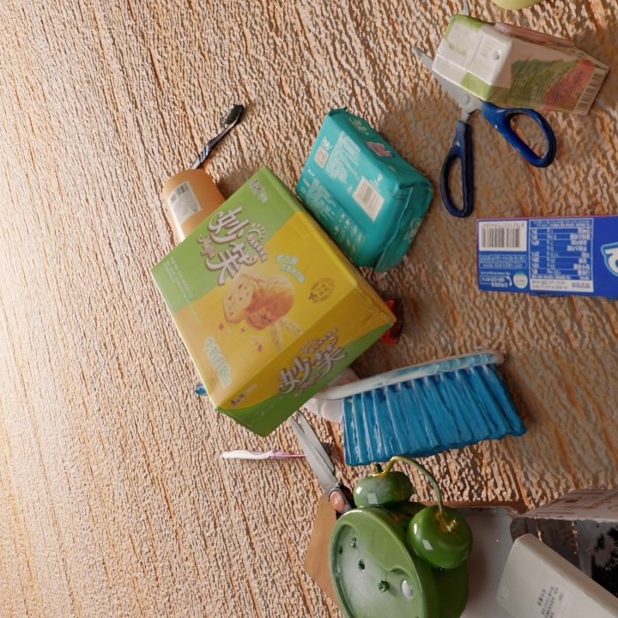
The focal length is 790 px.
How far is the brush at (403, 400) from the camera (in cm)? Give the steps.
Edges: (304, 407), (502, 362)
True size across the line of sight ≈ 17.7 cm
Apparent size = √((502 - 304)² + (407 - 362)²) = 203 px
Depth = focal length × true size / apparent size = 790 × 17.7 / 203 = 68.9 cm
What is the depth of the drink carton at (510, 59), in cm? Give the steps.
Edges: (438, 47), (599, 90)
True size across the line of sight ≈ 11.1 cm
Apparent size = √((599 - 438)² + (90 - 47)²) = 167 px
Depth = focal length × true size / apparent size = 790 × 11.1 / 167 = 52.5 cm
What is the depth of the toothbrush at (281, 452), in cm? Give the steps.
Edges: (221, 456), (328, 450)
True size across the line of sight ≈ 11.8 cm
Apparent size = √((328 - 221)² + (456 - 450)²) = 107 px
Depth = focal length × true size / apparent size = 790 × 11.8 / 107 = 87.1 cm
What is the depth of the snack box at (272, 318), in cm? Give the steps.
Edges: (191, 227), (327, 385)
True size across the line of sight ≈ 18.7 cm
Apparent size = √((327 - 191)² + (385 - 227)²) = 208 px
Depth = focal length × true size / apparent size = 790 × 18.7 / 208 = 71.0 cm
